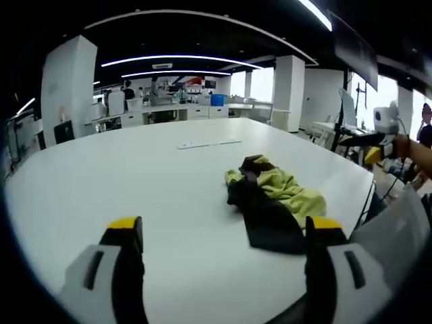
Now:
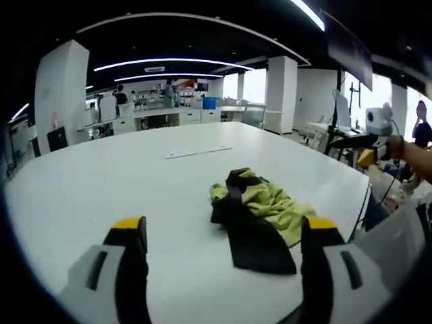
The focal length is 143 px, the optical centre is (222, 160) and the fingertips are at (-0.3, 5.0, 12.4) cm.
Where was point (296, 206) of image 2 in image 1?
[306, 192]
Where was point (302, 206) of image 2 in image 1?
[312, 192]
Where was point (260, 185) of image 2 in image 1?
[273, 170]
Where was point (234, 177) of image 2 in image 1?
[249, 162]
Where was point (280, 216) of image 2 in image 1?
[292, 200]
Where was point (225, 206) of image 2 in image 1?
[241, 188]
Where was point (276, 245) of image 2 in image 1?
[290, 226]
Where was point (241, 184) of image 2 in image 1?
[256, 169]
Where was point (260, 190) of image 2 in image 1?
[273, 174]
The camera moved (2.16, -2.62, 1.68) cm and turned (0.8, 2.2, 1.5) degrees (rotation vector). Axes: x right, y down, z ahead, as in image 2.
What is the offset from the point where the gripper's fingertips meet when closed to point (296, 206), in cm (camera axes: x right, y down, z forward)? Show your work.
Same point in image 1: (306, 192)
Lens distortion: too large to triangulate
Depth by eye ≈ 25.4 cm
Right of the camera ≈ 15.3 cm
Down from the camera ≈ 9.6 cm
Offset = (right, down, depth) − fingertips = (15.3, 9.6, 25.4) − (-0.3, 5.0, 12.4) = (15.6, 4.6, 13.0) cm
Between the fingers? no
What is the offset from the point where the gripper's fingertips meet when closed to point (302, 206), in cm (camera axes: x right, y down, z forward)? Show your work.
Same point in image 1: (312, 192)
Lens distortion: too large to triangulate
Depth by eye ≈ 24.8 cm
Right of the camera ≈ 16.3 cm
Down from the camera ≈ 9.6 cm
Offset = (right, down, depth) − fingertips = (16.3, 9.6, 24.8) − (-0.3, 5.0, 12.4) = (16.6, 4.6, 12.4) cm
Between the fingers? no
